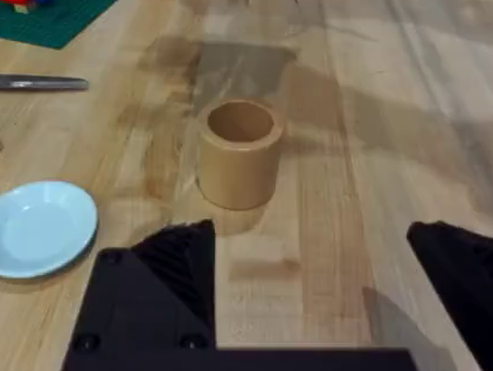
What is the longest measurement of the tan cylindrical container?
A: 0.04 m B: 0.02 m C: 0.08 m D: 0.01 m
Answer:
C
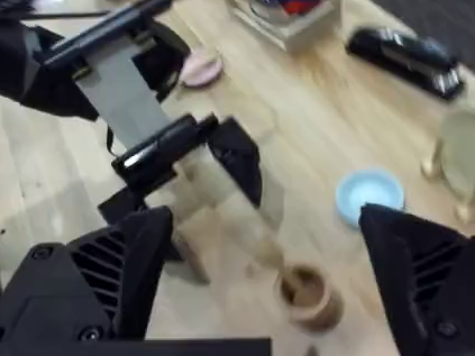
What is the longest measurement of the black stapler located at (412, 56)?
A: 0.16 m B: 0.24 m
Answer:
A
